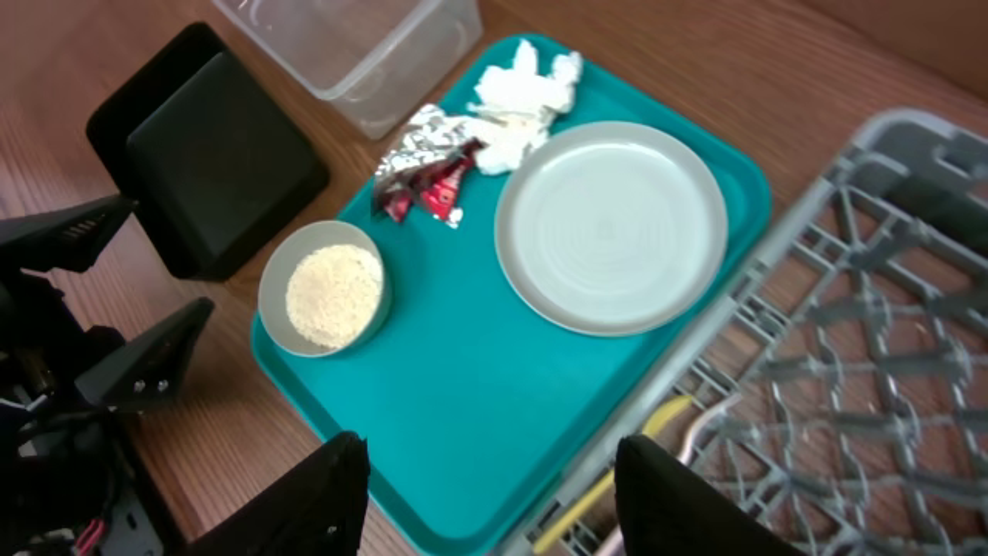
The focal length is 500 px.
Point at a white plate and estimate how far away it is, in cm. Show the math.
Position in the image: (612, 213)
Edge pixels: (533, 308), (690, 150)
Size in the image = √((690 − 533)² + (308 − 150)²) = 223 px
Real size ≈ 18.3 cm
Distance = focal length × real size ÷ size in the image = 500 × 18.3 ÷ 223 = 41.0 cm
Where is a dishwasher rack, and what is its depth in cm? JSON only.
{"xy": [842, 331], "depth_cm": 36.4}
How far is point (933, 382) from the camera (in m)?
0.342
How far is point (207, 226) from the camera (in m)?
0.539
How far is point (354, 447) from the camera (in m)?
0.089
